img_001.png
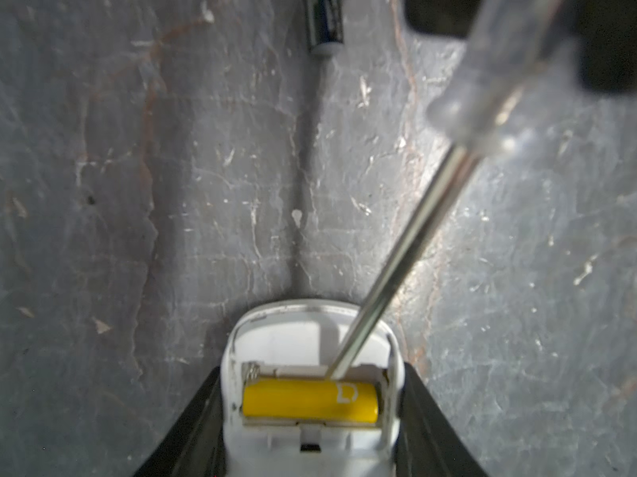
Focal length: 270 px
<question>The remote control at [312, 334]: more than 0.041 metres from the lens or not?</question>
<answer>yes</answer>
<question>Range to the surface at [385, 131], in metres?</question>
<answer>around 0.081 metres</answer>
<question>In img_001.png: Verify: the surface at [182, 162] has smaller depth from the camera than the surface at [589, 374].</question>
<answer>yes</answer>
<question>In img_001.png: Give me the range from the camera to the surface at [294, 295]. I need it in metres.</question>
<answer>around 0.092 metres</answer>
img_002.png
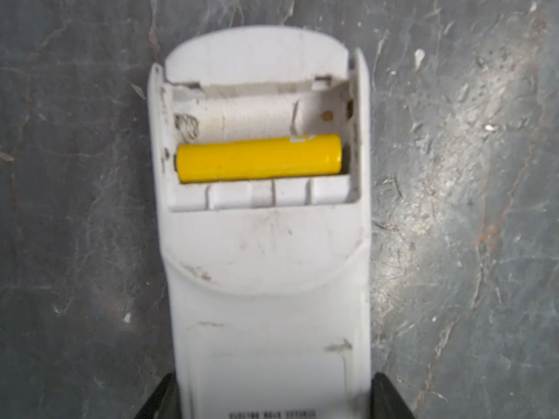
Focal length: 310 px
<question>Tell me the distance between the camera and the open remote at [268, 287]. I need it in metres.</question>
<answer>around 0.078 metres</answer>
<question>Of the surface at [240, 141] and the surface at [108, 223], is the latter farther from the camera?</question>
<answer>yes</answer>
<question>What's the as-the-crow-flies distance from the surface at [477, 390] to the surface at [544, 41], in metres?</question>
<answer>around 0.127 metres</answer>
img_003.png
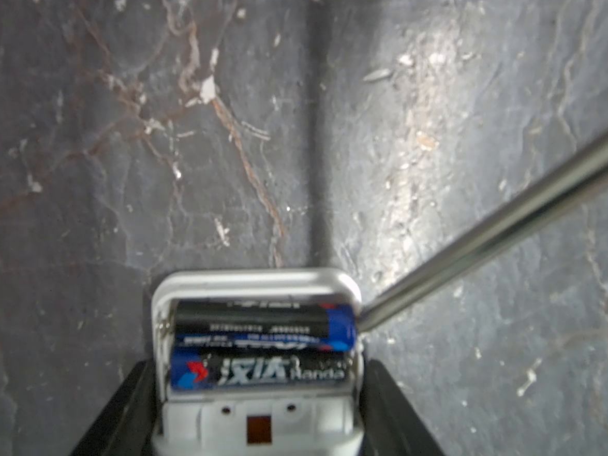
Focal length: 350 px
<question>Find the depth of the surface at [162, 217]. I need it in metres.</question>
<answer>around 0.084 metres</answer>
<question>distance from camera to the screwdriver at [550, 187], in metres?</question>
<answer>around 0.098 metres</answer>
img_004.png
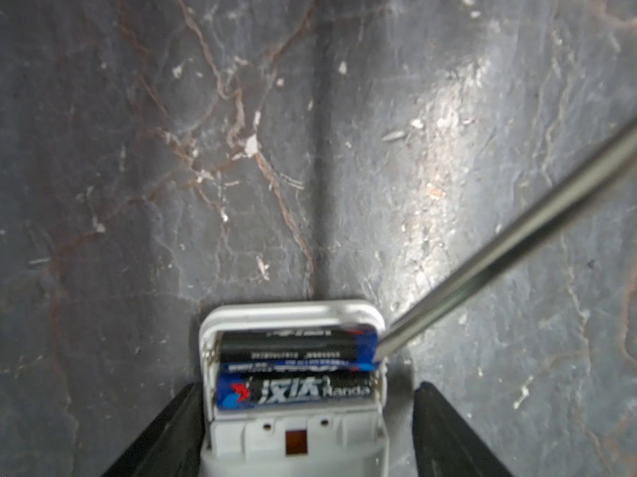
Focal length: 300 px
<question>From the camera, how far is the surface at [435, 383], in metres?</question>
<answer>around 0.104 metres</answer>
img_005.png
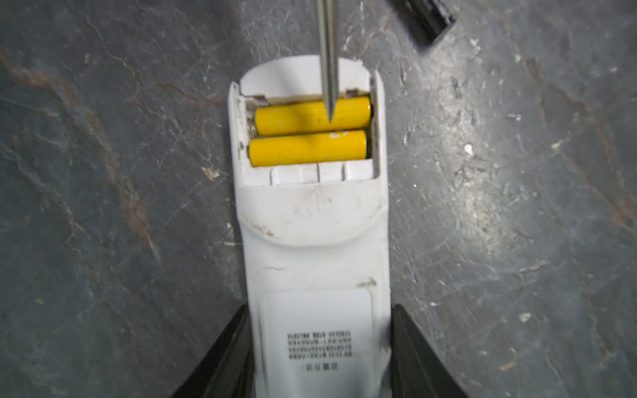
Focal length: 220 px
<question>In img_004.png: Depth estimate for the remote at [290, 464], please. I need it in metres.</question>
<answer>around 0.083 metres</answer>
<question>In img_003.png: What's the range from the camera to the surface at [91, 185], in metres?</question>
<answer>around 0.079 metres</answer>
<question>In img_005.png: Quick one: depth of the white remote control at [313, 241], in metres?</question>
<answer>around 0.079 metres</answer>
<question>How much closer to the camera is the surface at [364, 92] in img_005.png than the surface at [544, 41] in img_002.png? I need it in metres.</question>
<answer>0.026 metres</answer>
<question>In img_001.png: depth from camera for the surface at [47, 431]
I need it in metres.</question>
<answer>around 0.099 metres</answer>
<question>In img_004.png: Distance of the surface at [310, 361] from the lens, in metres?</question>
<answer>around 0.082 metres</answer>
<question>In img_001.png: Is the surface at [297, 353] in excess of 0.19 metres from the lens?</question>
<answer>no</answer>
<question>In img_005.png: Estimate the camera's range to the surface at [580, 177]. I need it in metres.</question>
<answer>around 0.091 metres</answer>
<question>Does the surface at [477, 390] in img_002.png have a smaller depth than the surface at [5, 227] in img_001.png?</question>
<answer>no</answer>
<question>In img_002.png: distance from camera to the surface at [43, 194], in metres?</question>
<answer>around 0.111 metres</answer>
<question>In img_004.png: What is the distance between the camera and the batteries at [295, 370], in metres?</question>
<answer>around 0.082 metres</answer>
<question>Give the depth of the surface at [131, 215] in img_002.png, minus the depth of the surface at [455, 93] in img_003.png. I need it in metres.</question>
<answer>0.026 metres</answer>
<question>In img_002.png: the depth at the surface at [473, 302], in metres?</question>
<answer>around 0.121 metres</answer>
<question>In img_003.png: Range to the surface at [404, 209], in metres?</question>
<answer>around 0.094 metres</answer>
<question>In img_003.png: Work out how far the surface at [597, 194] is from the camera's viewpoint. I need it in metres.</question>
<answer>around 0.101 metres</answer>
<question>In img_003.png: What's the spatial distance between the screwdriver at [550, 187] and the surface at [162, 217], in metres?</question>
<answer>around 0.100 metres</answer>
